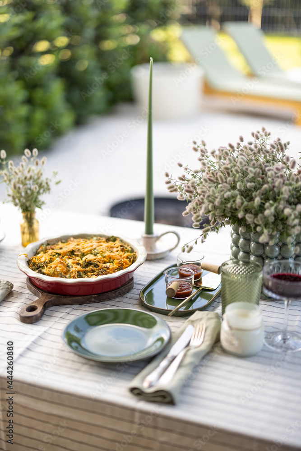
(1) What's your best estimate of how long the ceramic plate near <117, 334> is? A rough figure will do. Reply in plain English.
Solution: Judging from the image, the ceramic plate near <117, 334> is about 0.2 metres long.
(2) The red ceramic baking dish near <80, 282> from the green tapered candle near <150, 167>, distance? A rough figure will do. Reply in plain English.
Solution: Taking depth into account, the red ceramic baking dish near <80, 282> and the green tapered candle near <150, 167> are 0.3 metres apart.
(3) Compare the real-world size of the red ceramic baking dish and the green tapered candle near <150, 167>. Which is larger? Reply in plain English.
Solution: Size-wise, of the red ceramic baking dish and the green tapered candle near <150, 167>, the bigger one is the green tapered candle.
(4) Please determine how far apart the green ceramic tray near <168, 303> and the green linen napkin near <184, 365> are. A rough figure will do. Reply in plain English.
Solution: The direct distance between the green ceramic tray near <168, 303> and the green linen napkin near <184, 365> works out to 0.2 metres.
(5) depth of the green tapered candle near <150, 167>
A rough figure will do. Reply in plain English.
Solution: The estimated depth of the green tapered candle near <150, 167> from the camera is 1.5 metres.
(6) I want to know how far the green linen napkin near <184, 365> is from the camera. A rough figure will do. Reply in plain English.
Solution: The image puts the green linen napkin near <184, 365> at a depth of 1.2 metres.
